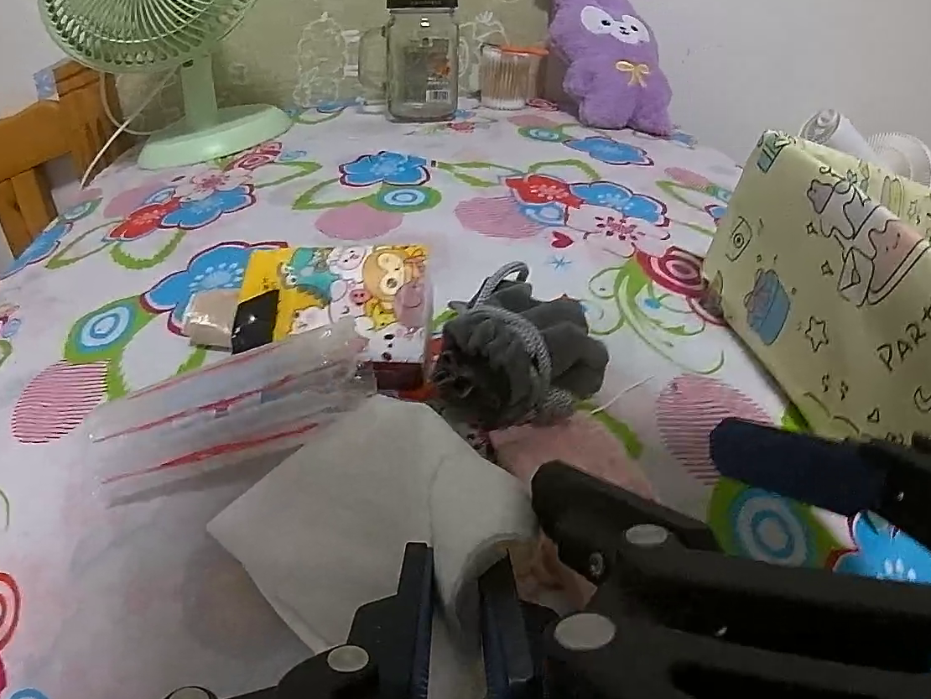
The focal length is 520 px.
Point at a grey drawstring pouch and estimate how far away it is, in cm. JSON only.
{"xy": [513, 352], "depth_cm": 15.6}
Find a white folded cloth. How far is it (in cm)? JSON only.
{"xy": [361, 512], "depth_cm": 13.0}
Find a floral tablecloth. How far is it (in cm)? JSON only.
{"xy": [361, 193], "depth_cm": 32.8}
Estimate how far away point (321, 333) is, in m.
0.155
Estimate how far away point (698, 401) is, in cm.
19.4
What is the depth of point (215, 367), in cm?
14.7
